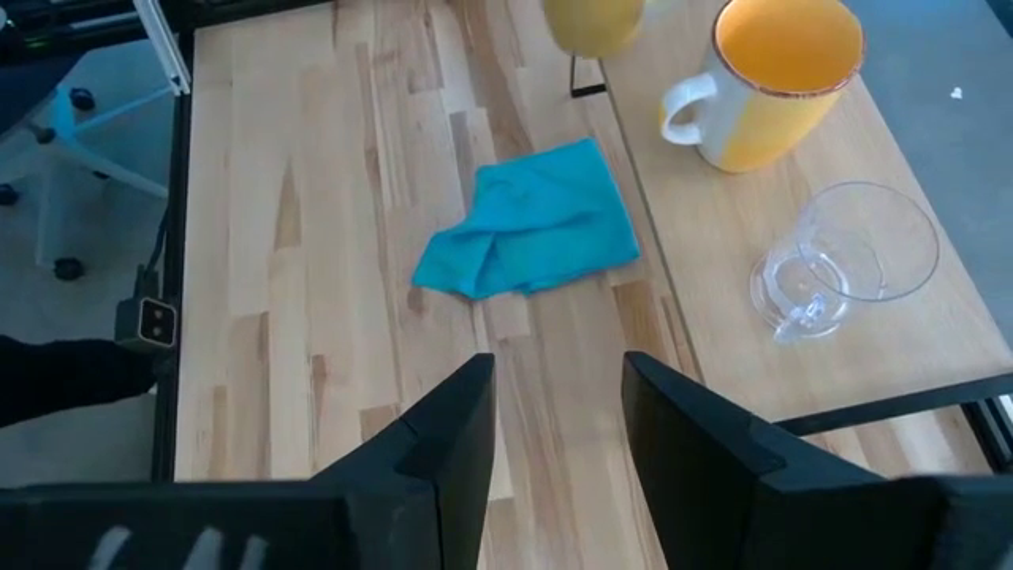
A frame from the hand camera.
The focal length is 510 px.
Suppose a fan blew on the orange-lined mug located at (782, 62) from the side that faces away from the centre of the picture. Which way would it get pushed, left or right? left
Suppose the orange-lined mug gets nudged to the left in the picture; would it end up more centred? yes
